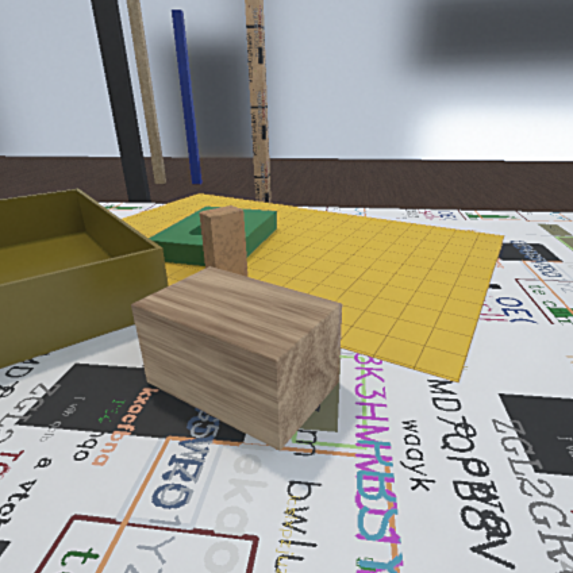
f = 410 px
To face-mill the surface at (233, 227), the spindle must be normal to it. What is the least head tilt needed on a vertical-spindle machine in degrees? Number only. 90
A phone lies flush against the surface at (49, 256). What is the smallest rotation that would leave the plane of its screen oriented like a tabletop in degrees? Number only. 0
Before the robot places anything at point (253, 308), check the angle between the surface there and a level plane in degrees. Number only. 0
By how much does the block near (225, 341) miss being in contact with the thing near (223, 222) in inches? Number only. 2.3
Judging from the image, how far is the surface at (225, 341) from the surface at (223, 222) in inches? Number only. 5.5
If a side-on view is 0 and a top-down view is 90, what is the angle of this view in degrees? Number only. 26
